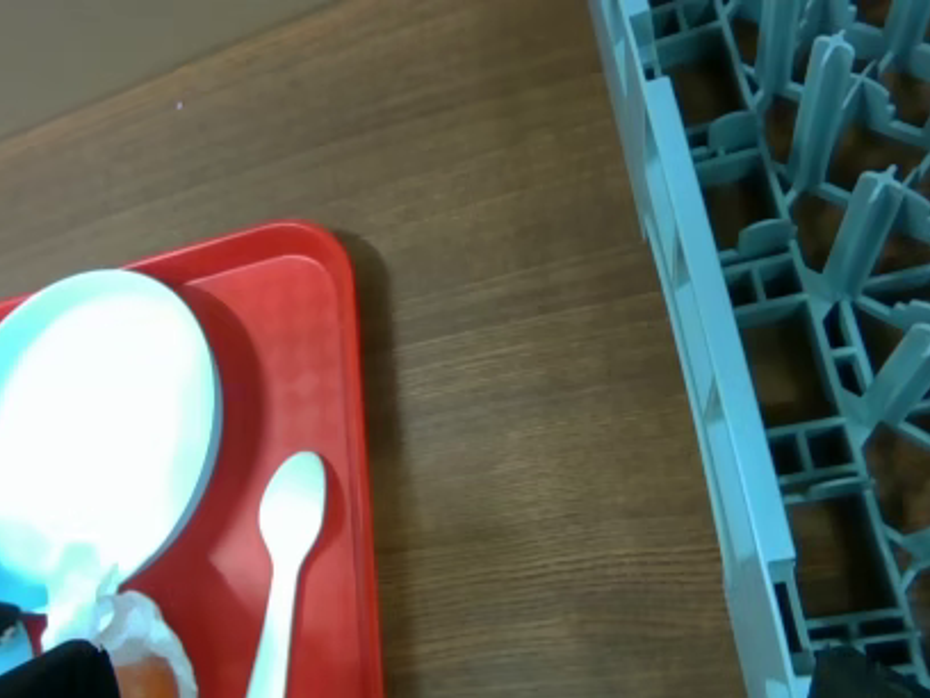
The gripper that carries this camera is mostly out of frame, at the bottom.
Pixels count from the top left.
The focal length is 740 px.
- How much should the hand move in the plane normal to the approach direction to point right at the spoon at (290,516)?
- 7.9 cm left; 11.8 cm down.
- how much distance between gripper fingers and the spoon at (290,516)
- 26.2 cm.
